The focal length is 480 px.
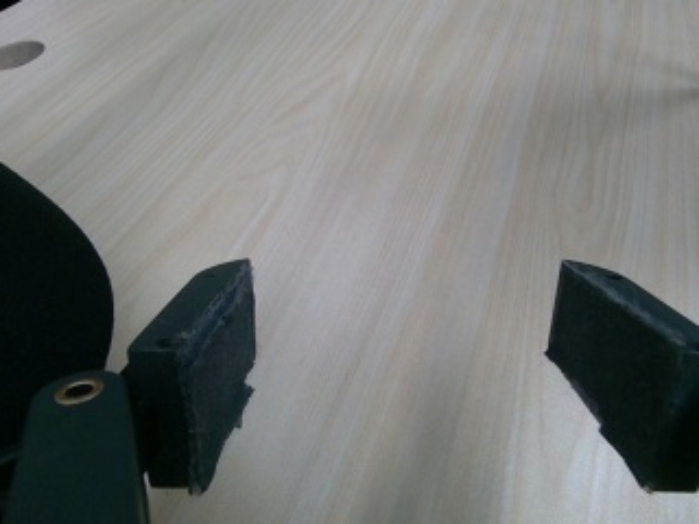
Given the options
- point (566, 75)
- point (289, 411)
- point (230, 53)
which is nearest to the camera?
point (289, 411)

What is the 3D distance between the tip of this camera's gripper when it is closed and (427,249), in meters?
0.120

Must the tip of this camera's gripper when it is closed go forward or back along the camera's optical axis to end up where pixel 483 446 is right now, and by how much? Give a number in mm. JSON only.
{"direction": "forward", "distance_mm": 57}

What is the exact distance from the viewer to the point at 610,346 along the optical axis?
3.34 inches

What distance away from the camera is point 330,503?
16.3 cm

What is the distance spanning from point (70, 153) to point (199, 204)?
108 millimetres

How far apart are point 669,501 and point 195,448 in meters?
0.160

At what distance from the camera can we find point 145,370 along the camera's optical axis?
0.071 m

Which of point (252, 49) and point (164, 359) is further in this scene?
point (252, 49)

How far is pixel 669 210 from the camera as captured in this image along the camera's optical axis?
0.763 ft

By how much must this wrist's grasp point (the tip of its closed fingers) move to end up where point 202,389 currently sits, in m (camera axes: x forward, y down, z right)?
(-0.037, 0.013, -0.036)

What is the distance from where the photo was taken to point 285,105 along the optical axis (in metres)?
0.318

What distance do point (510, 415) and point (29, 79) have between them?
1.363ft

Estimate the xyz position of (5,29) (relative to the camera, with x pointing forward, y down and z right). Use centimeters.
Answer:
(43.4, -21.1, -31.1)

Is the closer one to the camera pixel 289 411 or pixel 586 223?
pixel 289 411

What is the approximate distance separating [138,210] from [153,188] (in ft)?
0.058

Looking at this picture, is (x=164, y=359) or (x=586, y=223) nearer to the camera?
(x=164, y=359)

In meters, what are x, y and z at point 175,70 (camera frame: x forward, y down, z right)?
(0.359, -0.144, -0.131)

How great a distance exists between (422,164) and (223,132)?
0.130 metres

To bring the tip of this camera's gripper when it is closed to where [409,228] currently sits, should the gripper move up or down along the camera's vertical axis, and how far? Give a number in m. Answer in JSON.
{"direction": "up", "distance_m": 0.025}

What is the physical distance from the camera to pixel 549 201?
24.3cm

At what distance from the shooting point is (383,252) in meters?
0.231

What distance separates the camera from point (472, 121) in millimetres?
292

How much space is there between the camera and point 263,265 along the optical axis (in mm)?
232

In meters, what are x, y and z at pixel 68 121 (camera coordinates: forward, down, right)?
(0.328, -0.097, -0.192)

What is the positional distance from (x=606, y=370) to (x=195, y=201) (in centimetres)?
22.9

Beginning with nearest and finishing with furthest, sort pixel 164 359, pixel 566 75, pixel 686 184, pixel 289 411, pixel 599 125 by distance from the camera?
pixel 164 359
pixel 289 411
pixel 686 184
pixel 599 125
pixel 566 75
